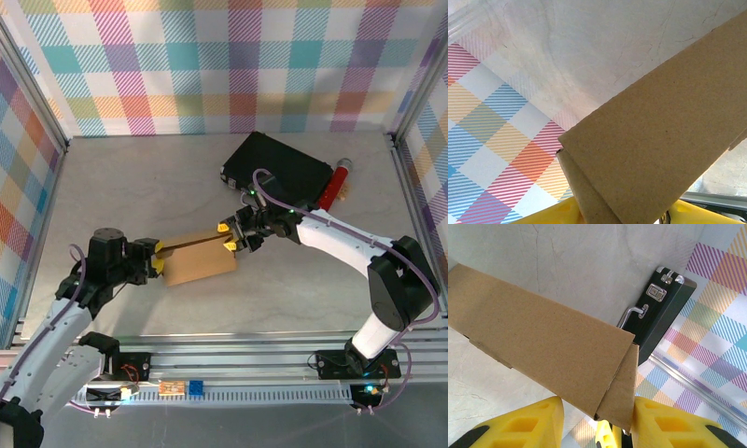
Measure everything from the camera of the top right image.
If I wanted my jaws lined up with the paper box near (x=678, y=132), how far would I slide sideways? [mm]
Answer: 22 millimeters right
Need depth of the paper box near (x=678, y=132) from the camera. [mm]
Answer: 86 millimeters
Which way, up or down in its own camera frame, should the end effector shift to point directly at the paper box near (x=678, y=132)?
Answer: up
